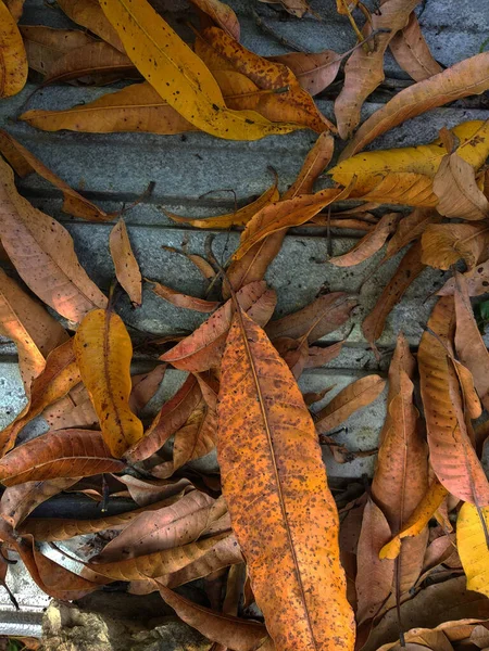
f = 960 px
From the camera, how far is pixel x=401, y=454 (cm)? About 56.7 centimetres from the camera.
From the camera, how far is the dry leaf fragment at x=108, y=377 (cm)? About 54.3 centimetres from the camera.
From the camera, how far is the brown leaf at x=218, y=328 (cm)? About 54.3 centimetres from the camera.
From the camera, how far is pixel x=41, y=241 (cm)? About 55.0 centimetres from the camera.
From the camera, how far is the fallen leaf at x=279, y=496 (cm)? About 50.4 centimetres from the camera.
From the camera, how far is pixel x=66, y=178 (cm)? About 57.0 centimetres from the camera.
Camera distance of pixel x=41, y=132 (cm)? 57.0 centimetres, roughly.
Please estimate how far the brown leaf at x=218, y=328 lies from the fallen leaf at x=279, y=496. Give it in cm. That's roughly 10.2 centimetres.
